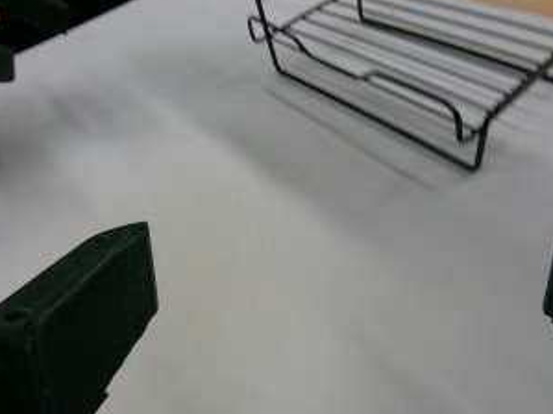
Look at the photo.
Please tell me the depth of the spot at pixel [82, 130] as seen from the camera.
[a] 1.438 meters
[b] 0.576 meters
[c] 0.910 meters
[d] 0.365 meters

d

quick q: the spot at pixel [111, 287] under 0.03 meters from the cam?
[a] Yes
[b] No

b

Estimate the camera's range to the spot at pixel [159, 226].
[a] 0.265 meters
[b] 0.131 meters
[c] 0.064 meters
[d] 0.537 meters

a

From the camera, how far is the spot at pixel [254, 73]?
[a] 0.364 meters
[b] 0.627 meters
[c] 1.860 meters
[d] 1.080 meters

a

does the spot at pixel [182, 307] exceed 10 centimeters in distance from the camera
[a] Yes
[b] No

a

